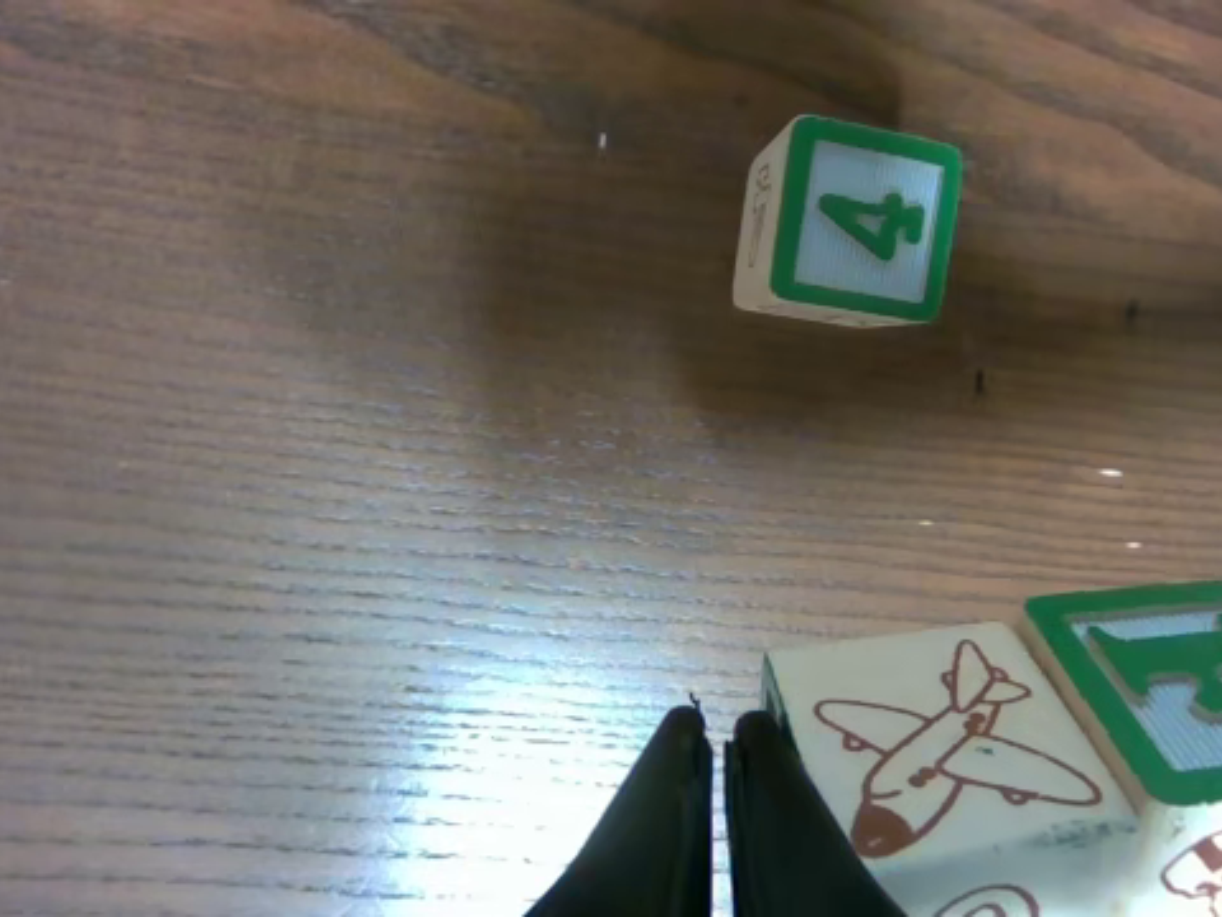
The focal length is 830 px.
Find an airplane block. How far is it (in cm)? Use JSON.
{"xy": [968, 790], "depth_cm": 8.2}
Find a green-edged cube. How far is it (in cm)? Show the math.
Location: (856, 187)
Opposite edges: (832, 321), (864, 128)
Span in the image = √((864 − 832)² + (321 − 128)²) = 196 px
Physical span ≈ 3.1 cm
Distance from the camera = focal length × physical span ÷ span in the image = 830 × 3.1 ÷ 196 = 13.1 cm
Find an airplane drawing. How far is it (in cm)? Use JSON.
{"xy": [940, 750], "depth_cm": 8.5}
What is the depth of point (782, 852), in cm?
6.2
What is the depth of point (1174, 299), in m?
0.179
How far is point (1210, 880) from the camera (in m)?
0.085
